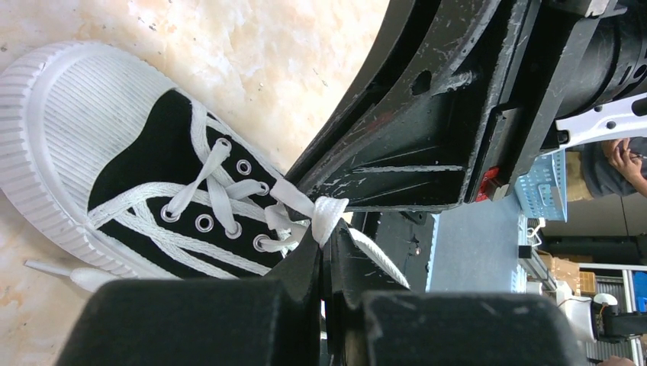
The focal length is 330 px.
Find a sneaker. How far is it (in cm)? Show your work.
Location: (133, 178)
Opposite edges: (73, 255), (194, 99)
Size in pixels = sqrt((194 - 73)^2 + (255 - 99)^2) = 197 px
True size ≈ 9.2 cm
Distance from the camera = focal length * true size / size in pixels = 330 * 9.2 / 197 = 15.4 cm
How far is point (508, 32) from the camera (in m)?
0.10
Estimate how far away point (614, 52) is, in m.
0.13
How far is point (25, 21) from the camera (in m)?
0.16
